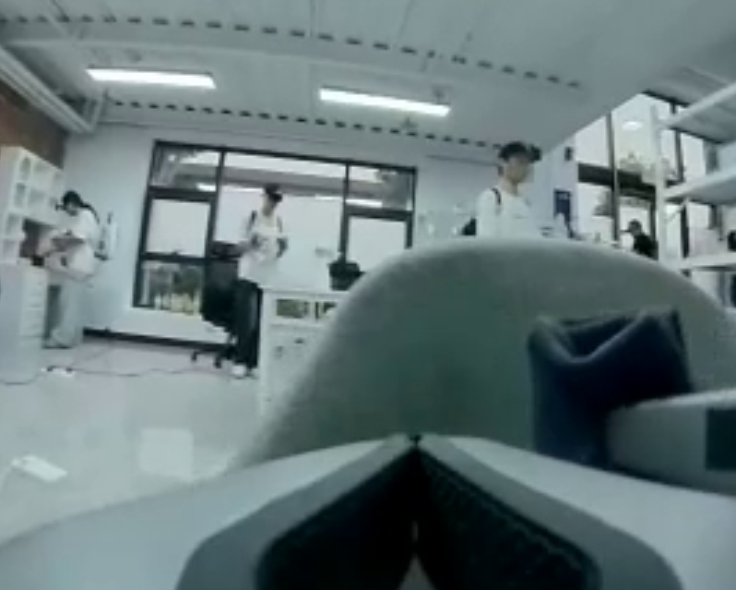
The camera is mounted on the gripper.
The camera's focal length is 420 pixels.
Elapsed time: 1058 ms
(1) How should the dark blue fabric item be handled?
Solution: Pinch a raised fold gently and lift slowly
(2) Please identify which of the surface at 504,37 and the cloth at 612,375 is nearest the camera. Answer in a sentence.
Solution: For the surface at 504,37 versus the cloth at 612,375, closer to the camera is the cloth at 612,375.
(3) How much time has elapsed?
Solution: The elapsed time is 1058 ms.
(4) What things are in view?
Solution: People, windows, shelves, office chair, ceiling lights, dark blue fabric, gripper
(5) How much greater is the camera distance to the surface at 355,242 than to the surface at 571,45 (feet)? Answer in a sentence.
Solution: Compared with the surface at 571,45, the surface at 355,242 is farther from the lens by 7.7 ft.
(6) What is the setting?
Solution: It is a bright indoor workspace with white walls and a shiny, light-coloured floor.
